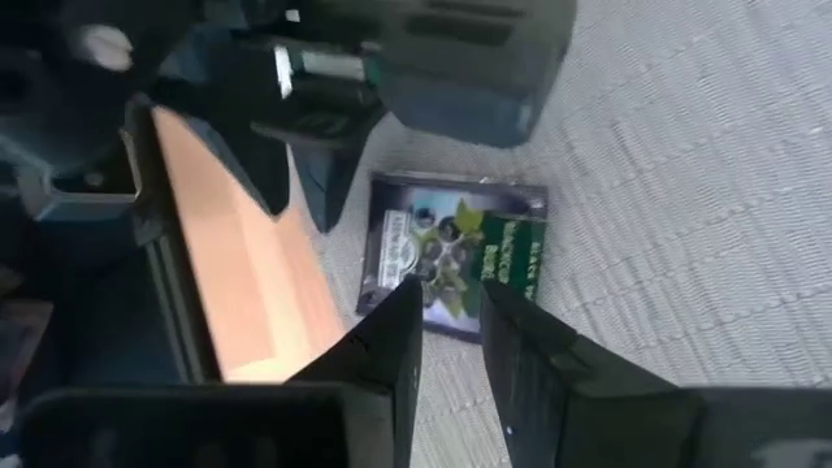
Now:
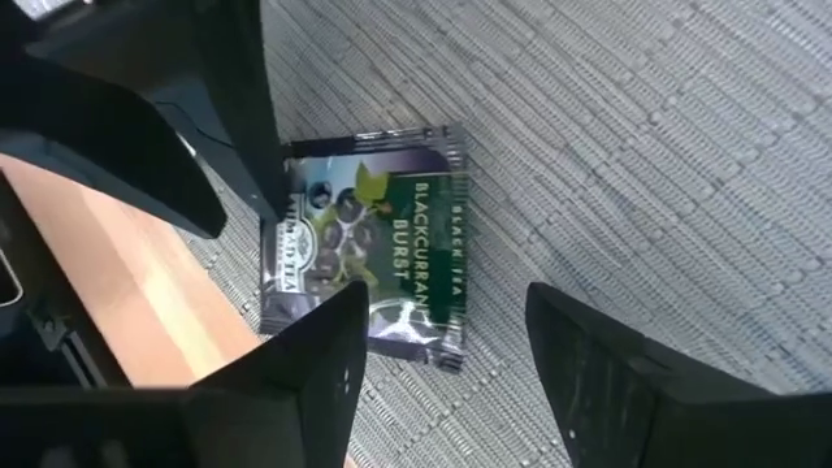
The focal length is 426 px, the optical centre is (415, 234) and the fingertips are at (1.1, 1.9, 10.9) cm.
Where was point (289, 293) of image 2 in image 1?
[387, 288]
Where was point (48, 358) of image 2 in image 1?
[129, 247]
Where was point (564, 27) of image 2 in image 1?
[656, 182]
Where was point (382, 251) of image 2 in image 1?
[473, 267]
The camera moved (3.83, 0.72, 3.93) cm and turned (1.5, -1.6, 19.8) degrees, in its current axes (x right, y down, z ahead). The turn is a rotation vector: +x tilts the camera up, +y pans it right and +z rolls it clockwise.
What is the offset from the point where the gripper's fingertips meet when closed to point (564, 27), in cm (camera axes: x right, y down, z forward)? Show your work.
Same point in image 1: (656, 182)
Lens distortion: small
Without the rotation = (656, 182) rotated by (-1.5, 1.6, -19.8) degrees = (640, 111)
Shift in y = 111 − 27 = 84 px
Pixels from centre = 111 − 234 = -123 px
Depth = (focal length × move down − pixels from centre × move ahead) / shift = (426 × 0.72 − (-123) × 3.93) / 84 = (306.72 − (-483.39)) / 84 = 790.11 / 84 = 9.4 cm
Right of the camera = (x − centre x) × depth / focal length = (564 − 415) × 9.4 / 426 = 3.3 cm
Down from the camera = (y − centre y) × depth / focal length = (27 − 234) × 9.4 / 426 = -4.6 cm
From the fingertips = (right, down, depth) − fingertips = (3.3, -4.6, 9.4) − (1.1, 1.9, 10.9) = (2.2, -6.5, -1.5) cm
If I closed now, would that point be between the fingertips? no
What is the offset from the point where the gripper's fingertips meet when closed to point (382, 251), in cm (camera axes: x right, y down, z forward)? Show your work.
Same point in image 1: (473, 267)
Lens distortion: small
Without the rotation = (473, 267) rotated by (-1.5, 1.6, -19.8) degrees = (495, 254)
Shift in x = 495 − 382 = 113 px
Pixels from centre = 495 − 415 = 80 px
Depth = (focal length × move right − pixels from centre × move ahead) / shift = (426 × 3.83 − 80 × 3.93) / 113 = (1631.58 − 314.4) / 113 = 1317.18 / 113 = 11.7 cm
Right of the camera = (x − centre x) × depth / focal length = (382 − 415) × 11.7 / 426 = -0.9 cm
Down from the camera = (y − centre y) × depth / focal length = (251 − 234) × 11.7 / 426 = 0.5 cm
From the fingertips = (right, down, depth) − fingertips = (-0.9, 0.5, 11.7) − (1.1, 1.9, 10.9) = (-2.0, -1.4, 0.8) cm
If I closed now, would that point be between the fingertips? maybe
